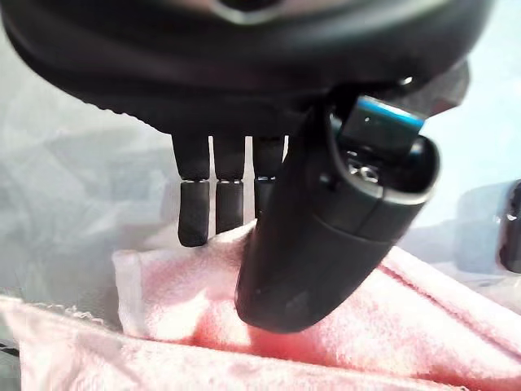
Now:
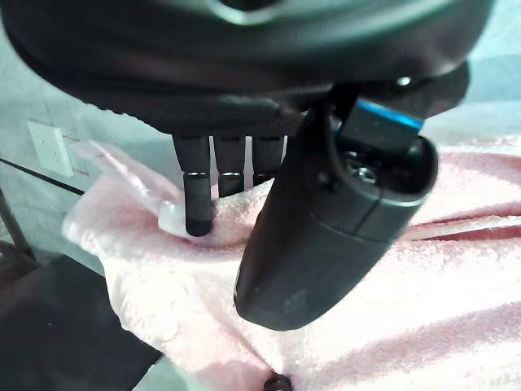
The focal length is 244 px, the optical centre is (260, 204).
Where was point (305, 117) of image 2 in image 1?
on the gripper
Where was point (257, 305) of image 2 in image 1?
on the gripper
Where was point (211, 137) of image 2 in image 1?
on the gripper
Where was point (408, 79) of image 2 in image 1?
on the gripper
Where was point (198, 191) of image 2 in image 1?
on the gripper
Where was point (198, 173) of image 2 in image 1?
on the gripper
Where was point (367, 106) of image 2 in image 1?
on the gripper
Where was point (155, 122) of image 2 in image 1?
on the gripper
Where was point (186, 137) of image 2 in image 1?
on the gripper
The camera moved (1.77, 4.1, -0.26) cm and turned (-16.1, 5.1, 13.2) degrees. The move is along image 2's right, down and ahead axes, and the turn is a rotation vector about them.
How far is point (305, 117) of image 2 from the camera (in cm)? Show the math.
Same point in image 1: it moves with the camera, so can't triangulate
Depth: about 6.5 cm
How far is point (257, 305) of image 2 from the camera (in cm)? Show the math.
Same point in image 1: it moves with the camera, so can't triangulate
Depth: about 7.5 cm
